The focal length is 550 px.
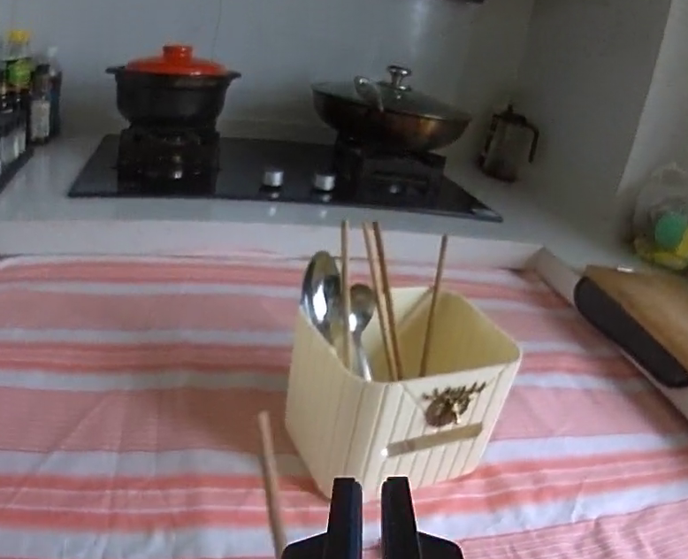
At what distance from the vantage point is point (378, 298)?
18.75 inches

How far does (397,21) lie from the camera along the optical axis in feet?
4.063

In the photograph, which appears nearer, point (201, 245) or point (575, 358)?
point (575, 358)

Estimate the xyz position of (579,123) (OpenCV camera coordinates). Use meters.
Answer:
(0.531, -0.372, 1.138)

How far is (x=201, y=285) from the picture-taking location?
27.10 inches

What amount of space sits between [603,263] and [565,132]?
428 mm

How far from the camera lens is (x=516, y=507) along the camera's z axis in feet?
1.416

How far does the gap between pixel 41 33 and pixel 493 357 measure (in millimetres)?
1175

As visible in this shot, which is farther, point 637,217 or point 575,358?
point 637,217

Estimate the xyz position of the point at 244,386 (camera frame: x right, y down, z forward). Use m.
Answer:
(-0.098, 0.103, 0.524)

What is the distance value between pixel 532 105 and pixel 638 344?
827 millimetres

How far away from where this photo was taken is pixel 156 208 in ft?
2.522

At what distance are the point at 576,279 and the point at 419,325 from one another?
0.443 m

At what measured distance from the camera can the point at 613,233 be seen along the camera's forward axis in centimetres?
105.8

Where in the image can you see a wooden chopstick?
[273, 486]

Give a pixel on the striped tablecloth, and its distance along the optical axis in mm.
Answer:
[87,442], 412 mm

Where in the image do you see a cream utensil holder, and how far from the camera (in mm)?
(401, 402), 373 mm

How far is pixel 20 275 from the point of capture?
63.5cm

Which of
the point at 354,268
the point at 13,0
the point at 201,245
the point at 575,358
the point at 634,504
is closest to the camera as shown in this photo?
the point at 634,504

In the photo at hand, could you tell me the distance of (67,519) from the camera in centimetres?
34.0
